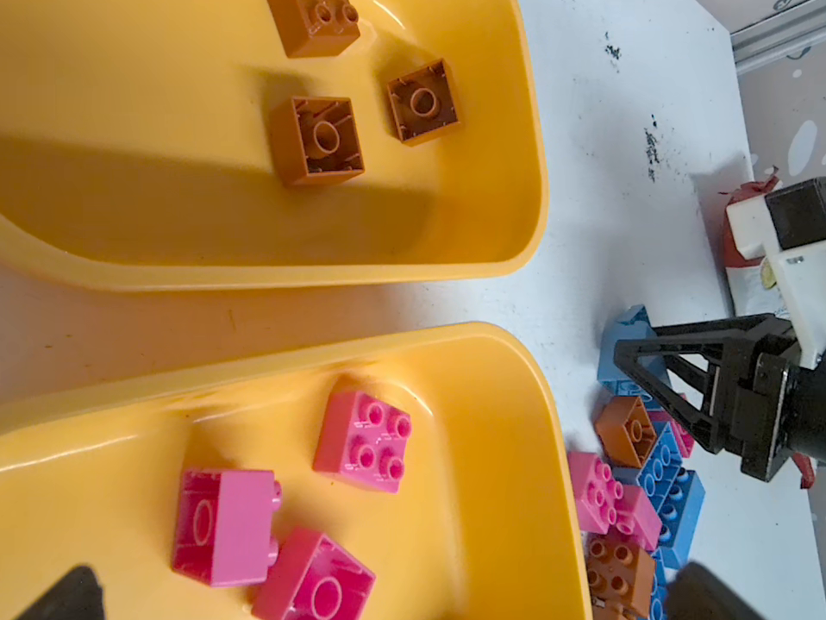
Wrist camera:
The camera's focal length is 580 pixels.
(1) Approaching the pink lego seen at (228,500) to sweep it over to the studded pink cube seen at (366,428): come at it from the left or right, in camera terms? Format: JSON
Solution: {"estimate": "left"}
(2) Which would a vertical shutter slit moving right-to-left across the frame expose first, the pink lego seen at (228,500) or the studded pink cube seen at (366,428)? Format: JSON
Solution: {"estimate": "the studded pink cube"}
